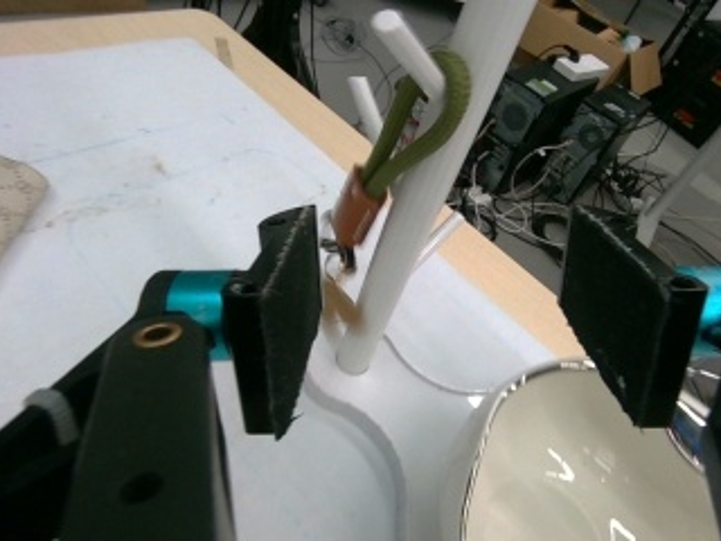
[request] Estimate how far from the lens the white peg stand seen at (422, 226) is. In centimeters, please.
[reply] Around 20.1 cm.
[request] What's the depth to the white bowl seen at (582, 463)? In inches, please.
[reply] Around 9.6 in.
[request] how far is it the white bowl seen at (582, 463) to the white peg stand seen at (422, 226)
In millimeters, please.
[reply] Around 153 mm.
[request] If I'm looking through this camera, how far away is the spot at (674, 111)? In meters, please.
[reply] Around 2.396 m.
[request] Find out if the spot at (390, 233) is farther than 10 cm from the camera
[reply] Yes.
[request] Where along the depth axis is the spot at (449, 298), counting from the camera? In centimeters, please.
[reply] Around 35.4 cm.
